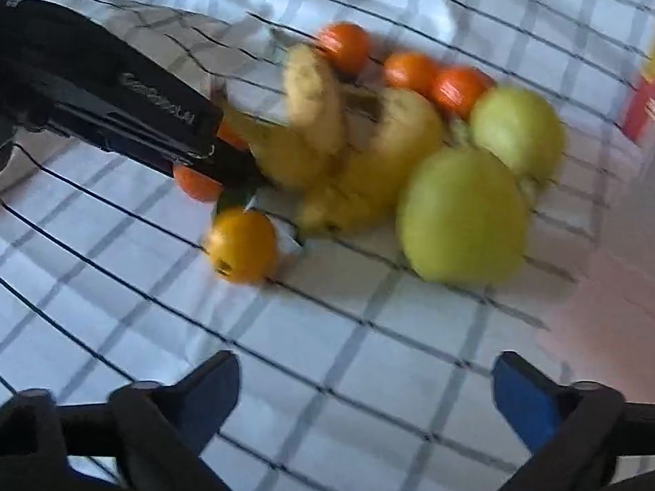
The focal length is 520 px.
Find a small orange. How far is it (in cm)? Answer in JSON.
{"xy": [242, 241], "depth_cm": 22.4}
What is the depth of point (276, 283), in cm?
24.1
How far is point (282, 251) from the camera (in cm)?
25.6
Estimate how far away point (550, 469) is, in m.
0.064
